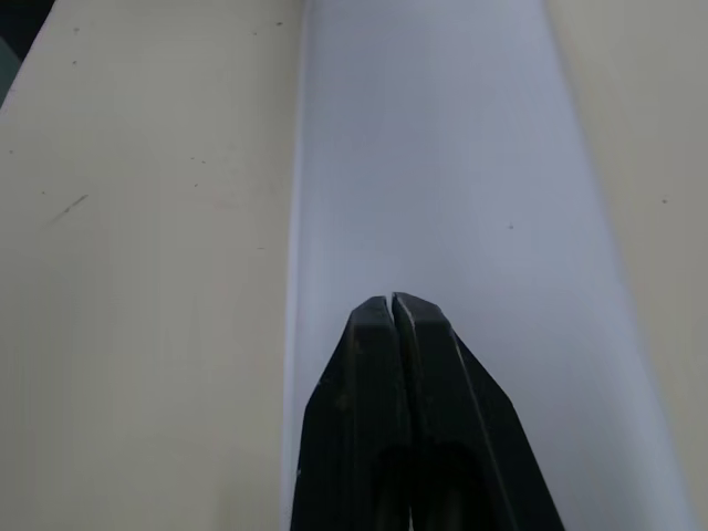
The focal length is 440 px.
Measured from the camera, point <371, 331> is 7.5 cm away.
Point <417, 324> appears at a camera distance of 7.5 cm.
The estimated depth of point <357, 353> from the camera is 7.0 cm.
